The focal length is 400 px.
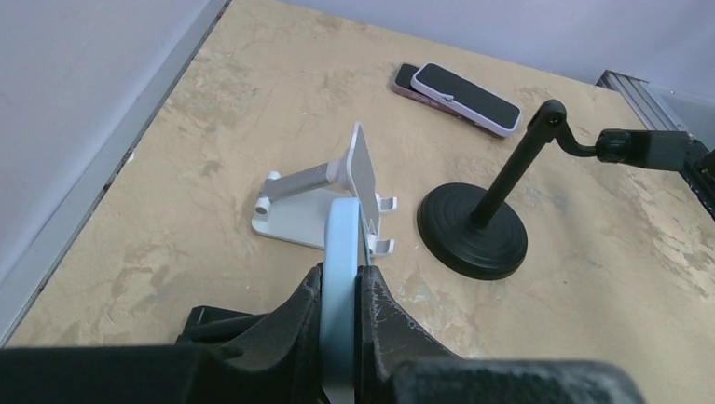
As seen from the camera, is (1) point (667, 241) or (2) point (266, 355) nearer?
(2) point (266, 355)

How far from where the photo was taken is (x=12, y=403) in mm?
32

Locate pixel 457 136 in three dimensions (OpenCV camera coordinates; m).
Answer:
(0.128, -0.084, 0.510)

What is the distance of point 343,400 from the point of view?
0.12m

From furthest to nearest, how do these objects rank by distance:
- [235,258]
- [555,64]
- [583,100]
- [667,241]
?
[555,64]
[583,100]
[667,241]
[235,258]

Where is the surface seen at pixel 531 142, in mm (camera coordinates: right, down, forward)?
(136, -46, 308)

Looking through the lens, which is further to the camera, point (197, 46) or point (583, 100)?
point (583, 100)

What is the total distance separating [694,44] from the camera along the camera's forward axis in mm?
725

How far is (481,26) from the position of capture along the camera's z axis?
2.359ft

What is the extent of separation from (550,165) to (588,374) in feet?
1.77

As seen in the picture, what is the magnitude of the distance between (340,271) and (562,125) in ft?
0.78

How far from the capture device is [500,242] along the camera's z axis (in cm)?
37.5

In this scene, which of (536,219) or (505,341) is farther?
(536,219)

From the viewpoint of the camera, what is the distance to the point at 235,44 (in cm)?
53.3

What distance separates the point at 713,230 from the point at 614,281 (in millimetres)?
233

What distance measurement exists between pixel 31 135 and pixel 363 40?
0.47m

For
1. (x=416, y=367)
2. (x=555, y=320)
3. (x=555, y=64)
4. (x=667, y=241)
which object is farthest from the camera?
(x=555, y=64)

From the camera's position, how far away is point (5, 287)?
0.28 m

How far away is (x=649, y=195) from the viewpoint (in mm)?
524

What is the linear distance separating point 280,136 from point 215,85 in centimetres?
10.8

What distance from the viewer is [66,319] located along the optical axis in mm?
261

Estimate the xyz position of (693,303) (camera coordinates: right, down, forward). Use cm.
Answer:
(35.4, 10.6, 40.5)

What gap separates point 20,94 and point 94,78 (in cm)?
9.1
